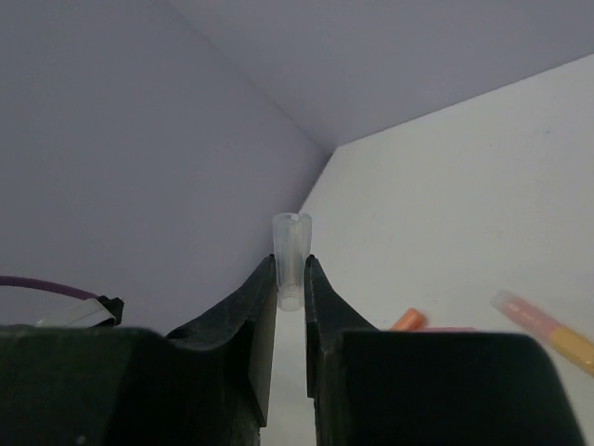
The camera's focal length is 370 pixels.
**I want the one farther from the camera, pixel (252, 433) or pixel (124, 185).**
pixel (124, 185)

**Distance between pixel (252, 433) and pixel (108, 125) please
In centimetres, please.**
82.0 centimetres

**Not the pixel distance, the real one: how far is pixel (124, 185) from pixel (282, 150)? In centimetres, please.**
40.8 centimetres

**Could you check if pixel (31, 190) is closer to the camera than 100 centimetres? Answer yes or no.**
yes

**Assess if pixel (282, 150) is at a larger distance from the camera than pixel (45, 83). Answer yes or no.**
yes

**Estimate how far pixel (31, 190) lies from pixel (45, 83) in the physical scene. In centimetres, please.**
21.0 centimetres

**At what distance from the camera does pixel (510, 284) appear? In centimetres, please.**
39.5 centimetres

